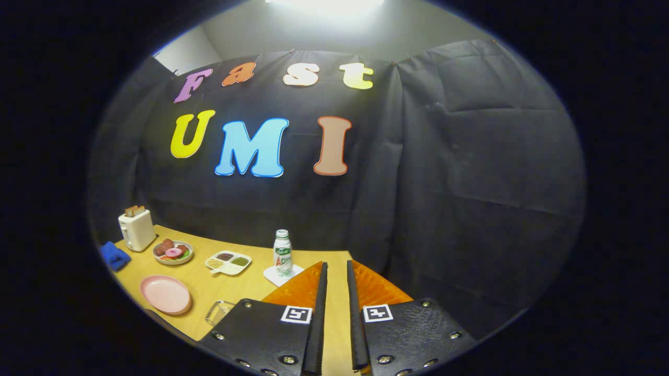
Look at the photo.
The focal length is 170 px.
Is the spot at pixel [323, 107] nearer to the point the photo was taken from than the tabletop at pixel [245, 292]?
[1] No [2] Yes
1
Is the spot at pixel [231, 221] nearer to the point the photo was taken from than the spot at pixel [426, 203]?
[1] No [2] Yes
1
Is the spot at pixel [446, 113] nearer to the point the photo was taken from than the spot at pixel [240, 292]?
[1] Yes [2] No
2
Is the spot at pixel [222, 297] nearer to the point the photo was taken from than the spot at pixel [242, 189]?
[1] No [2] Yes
2
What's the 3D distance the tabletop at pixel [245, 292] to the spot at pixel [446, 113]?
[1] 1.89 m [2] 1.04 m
2
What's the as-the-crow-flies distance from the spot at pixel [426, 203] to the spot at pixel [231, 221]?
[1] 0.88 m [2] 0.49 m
1
